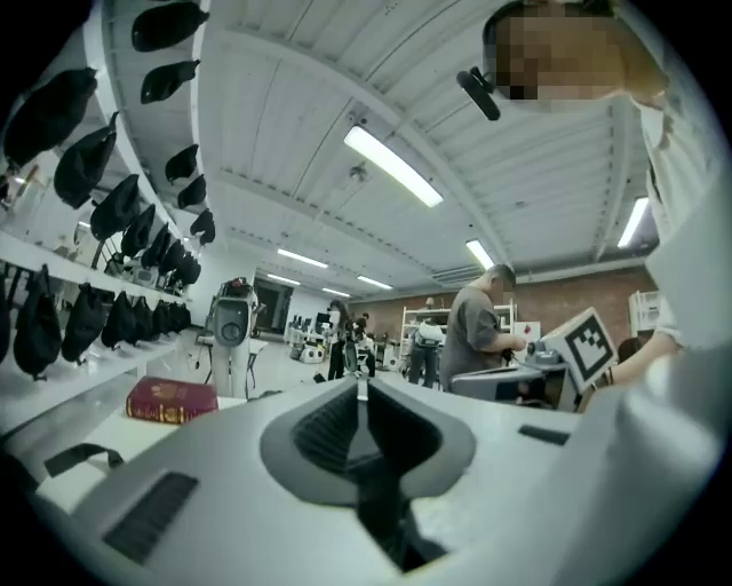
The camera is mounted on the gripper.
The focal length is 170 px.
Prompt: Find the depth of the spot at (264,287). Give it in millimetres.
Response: ~4750 millimetres

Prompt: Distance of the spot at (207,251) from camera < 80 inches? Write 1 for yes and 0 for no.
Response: 0

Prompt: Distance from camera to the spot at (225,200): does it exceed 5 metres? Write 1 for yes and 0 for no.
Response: 0

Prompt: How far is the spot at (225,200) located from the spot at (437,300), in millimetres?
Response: ~5198 millimetres

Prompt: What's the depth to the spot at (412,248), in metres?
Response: ~3.522 metres

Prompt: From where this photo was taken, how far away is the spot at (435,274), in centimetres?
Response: ~424.1 centimetres

